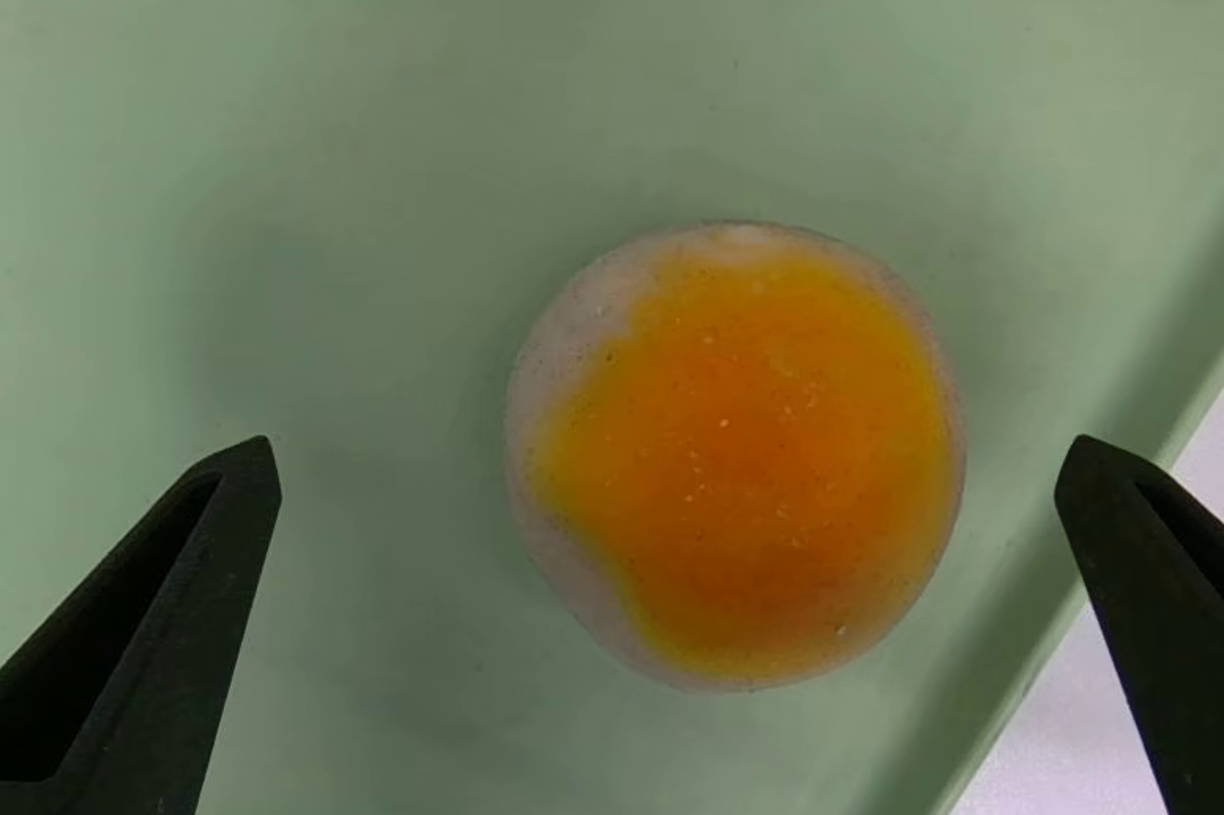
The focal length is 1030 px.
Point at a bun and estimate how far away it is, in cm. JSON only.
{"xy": [734, 453], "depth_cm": 12.2}
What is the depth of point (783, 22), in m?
0.144
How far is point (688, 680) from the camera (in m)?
0.139
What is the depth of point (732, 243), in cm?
12.5
